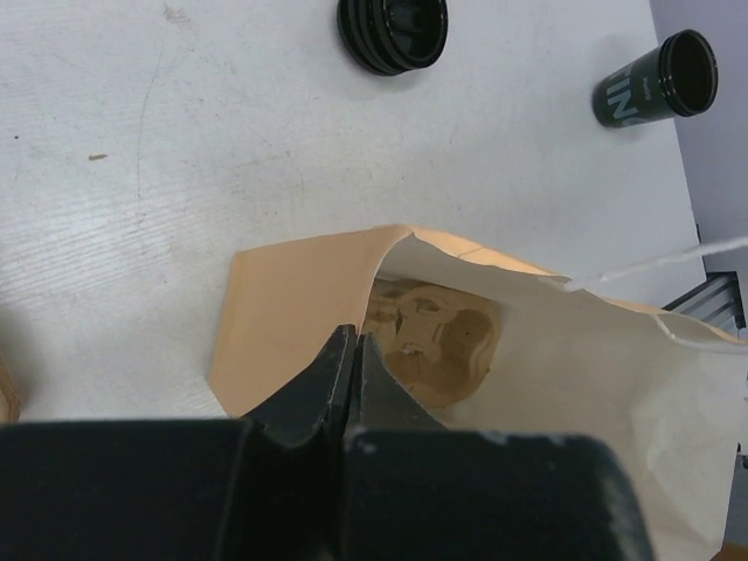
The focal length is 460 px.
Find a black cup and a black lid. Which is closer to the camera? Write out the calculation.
Black cup: pixel (671, 82), depth: about 47.7 cm
Black lid: pixel (393, 37), depth: about 38.4 cm
Comparison: 38.4 < 47.7
Closer to the camera: black lid
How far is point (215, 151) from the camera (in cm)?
37.7
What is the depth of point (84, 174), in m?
0.336
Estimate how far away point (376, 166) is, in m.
0.442
